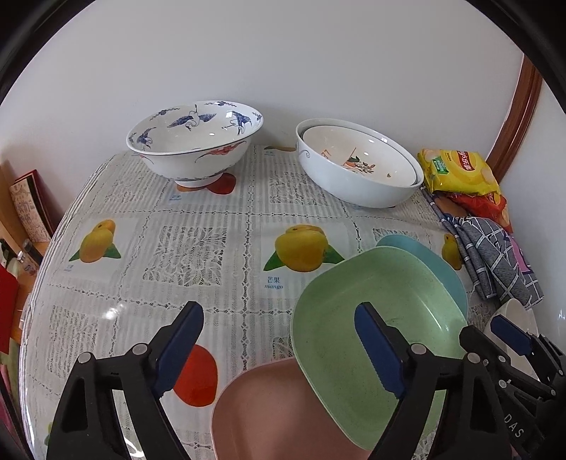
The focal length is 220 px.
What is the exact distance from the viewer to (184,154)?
0.19m

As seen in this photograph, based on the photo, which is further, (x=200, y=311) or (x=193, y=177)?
(x=193, y=177)

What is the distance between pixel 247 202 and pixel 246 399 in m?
0.21

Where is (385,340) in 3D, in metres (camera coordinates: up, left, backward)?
(-0.038, -0.043, -0.075)

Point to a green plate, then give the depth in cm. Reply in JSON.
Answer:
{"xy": [340, 318], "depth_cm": 14.9}

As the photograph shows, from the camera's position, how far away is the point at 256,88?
29.3 cm

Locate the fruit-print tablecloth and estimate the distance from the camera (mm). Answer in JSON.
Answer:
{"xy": [197, 240], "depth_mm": 220}

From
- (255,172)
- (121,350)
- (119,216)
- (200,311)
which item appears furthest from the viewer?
(255,172)

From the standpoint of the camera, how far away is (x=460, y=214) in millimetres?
318

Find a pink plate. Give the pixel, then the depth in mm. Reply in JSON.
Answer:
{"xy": [275, 413], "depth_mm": 127}

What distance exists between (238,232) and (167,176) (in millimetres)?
111

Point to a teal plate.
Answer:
[425, 259]

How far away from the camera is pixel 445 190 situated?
0.32m

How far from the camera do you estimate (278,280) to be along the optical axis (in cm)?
20.3

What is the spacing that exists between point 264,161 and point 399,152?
231 millimetres

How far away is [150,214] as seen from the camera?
9.18 inches

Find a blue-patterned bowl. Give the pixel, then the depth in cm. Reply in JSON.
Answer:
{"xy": [195, 142], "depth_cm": 29.9}

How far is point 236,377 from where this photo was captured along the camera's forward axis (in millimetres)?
124

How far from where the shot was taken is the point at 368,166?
337mm

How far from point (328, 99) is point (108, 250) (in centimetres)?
40.6

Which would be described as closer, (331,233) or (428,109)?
(331,233)

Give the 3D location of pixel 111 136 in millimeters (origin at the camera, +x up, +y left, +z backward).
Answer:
(221, 339, -299)
